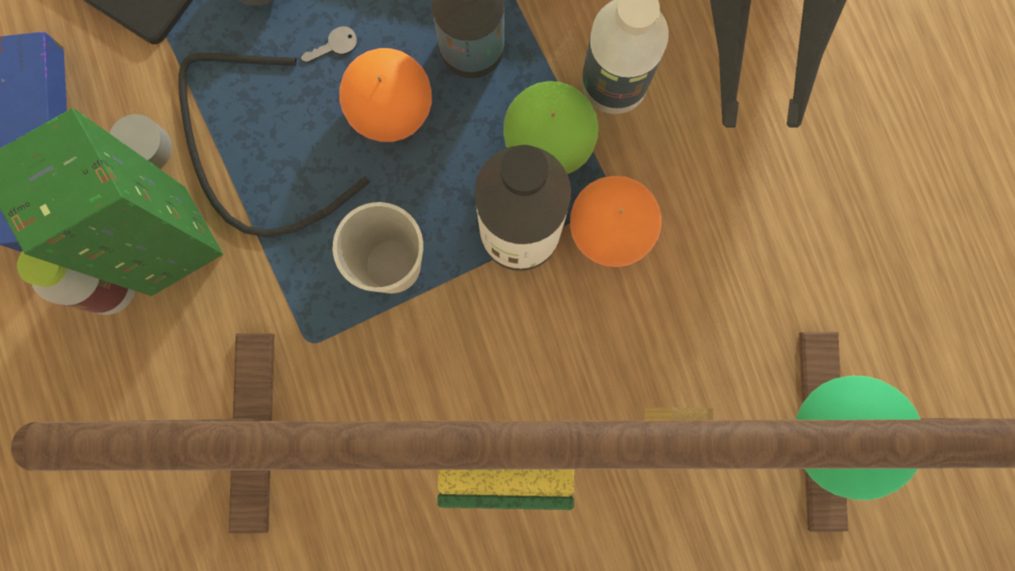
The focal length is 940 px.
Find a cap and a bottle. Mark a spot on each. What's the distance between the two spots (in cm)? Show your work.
Cap: pixel (143, 138), depth: about 78.0 cm
Bottle: pixel (522, 206), depth: about 61.9 cm
Difference in the image plane: about 31.8 cm
Depth difference = 78.0 - 61.9 = 16.1 cm
Straight-line distance = sqrt(difference in the image plane^2 + depth difference^2) = sqrt(31.8^2 + 16.1^2) = 35.6 cm
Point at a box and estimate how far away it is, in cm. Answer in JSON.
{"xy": [100, 207], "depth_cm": 58.5}
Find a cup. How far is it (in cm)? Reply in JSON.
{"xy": [379, 248], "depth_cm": 79.1}
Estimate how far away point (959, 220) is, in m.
0.799
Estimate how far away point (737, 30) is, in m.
0.666
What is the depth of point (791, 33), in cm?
82.2
